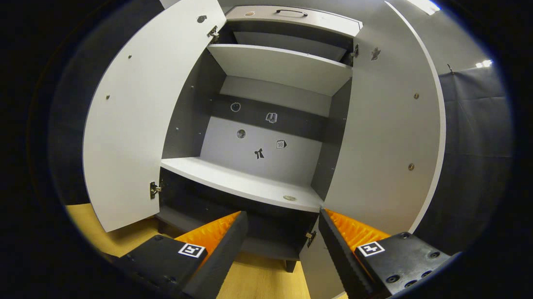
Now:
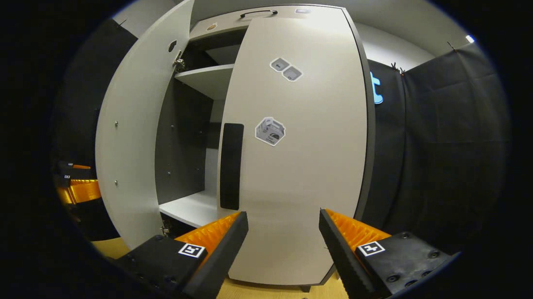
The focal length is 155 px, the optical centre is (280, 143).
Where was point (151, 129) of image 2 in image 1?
[177, 84]
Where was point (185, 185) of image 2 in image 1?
[185, 146]
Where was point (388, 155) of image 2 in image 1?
hidden
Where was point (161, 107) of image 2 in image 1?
[190, 68]
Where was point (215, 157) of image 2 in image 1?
[219, 126]
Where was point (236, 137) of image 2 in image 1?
moved
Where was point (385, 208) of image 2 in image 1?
hidden
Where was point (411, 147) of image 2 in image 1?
hidden
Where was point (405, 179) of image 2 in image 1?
hidden
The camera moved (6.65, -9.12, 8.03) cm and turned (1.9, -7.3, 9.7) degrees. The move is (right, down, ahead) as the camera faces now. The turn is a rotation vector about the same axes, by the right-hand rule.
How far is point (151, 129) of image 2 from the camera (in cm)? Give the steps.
In image 1: (177, 84)
Lens distortion: too large to triangulate
Depth: about 30.4 cm
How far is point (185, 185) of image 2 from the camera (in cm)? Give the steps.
In image 1: (185, 146)
Lens distortion: too large to triangulate
Depth: about 47.1 cm
